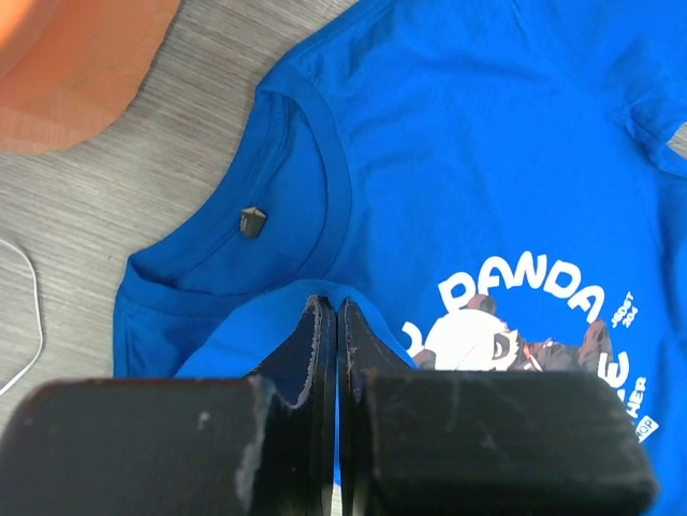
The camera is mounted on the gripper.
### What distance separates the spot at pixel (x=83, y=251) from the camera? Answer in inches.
Approximately 9.9 inches.

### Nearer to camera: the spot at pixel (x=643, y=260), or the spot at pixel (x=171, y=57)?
The spot at pixel (x=171, y=57).

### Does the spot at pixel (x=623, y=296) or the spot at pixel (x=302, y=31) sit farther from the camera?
The spot at pixel (x=623, y=296).

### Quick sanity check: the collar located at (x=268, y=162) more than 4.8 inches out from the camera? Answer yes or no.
Yes.

